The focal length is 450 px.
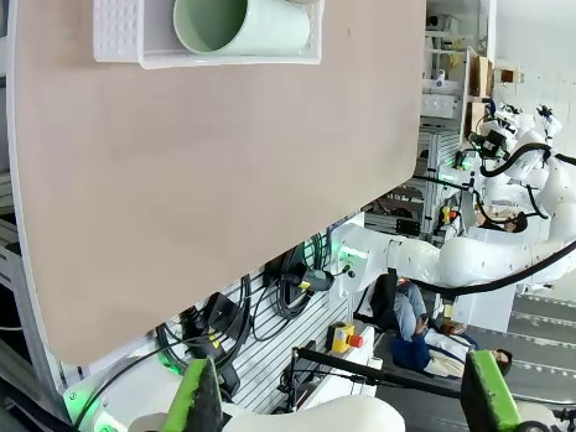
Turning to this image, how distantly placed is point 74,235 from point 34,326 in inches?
8.58

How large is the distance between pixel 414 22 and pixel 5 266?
106.5 cm

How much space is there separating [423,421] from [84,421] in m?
4.050

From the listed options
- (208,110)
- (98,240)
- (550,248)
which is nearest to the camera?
(98,240)

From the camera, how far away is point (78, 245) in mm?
359

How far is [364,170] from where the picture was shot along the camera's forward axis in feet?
2.988

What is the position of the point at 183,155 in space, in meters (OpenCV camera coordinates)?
(-0.109, -0.063, 0.458)

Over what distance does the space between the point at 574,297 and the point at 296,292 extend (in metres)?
5.351

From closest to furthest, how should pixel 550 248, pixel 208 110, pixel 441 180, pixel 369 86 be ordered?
1. pixel 208 110
2. pixel 369 86
3. pixel 550 248
4. pixel 441 180

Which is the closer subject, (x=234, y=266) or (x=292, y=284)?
(x=234, y=266)

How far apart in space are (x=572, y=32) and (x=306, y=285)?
519.4cm

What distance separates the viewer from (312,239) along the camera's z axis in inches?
42.78

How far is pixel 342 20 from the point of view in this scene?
2.342 feet

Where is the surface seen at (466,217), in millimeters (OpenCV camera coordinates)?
(1255, 5, 2997)

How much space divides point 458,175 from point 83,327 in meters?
2.763

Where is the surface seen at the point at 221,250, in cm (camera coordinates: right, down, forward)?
(-8.1, 4.2, 53.9)

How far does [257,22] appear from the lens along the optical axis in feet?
1.240

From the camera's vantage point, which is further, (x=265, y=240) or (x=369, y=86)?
(x=369, y=86)

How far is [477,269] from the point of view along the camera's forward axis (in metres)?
1.076

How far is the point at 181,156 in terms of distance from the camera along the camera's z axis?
45.5cm

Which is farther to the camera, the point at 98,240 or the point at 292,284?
the point at 292,284

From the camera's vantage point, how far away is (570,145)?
4820 millimetres

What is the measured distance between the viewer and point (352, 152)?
0.844 m
